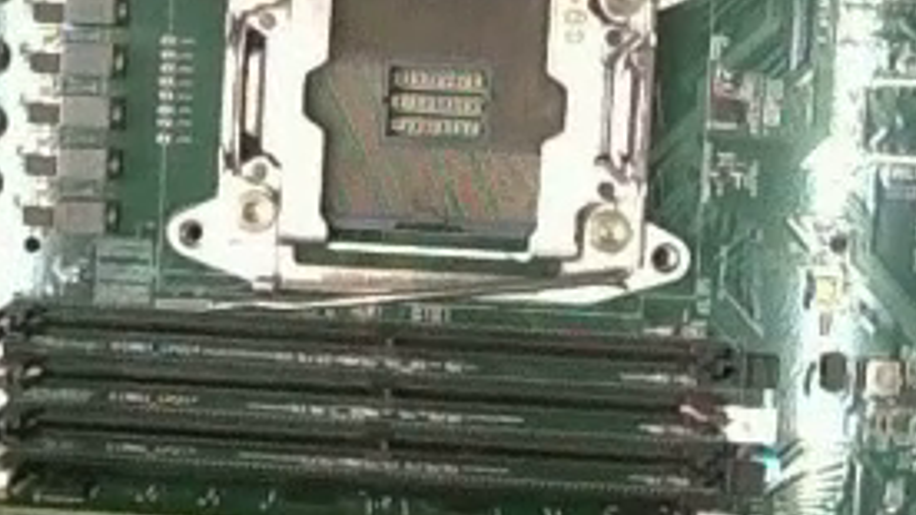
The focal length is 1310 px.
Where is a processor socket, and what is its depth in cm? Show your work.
Position in the image: (439, 94)
Edges: (224, 98), (652, 112)
Size in pixels = sqrt((652 - 224)^2 + (112 - 98)^2) = 428 px
True size: about 8.5 cm
Distance from the camera = focal length * true size / size in pixels = 1310 * 8.5 / 428 = 26.0 cm
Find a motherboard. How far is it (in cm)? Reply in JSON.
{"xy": [350, 144], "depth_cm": 26.3}
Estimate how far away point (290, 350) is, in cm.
26.5
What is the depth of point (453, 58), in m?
0.262
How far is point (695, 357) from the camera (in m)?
0.260
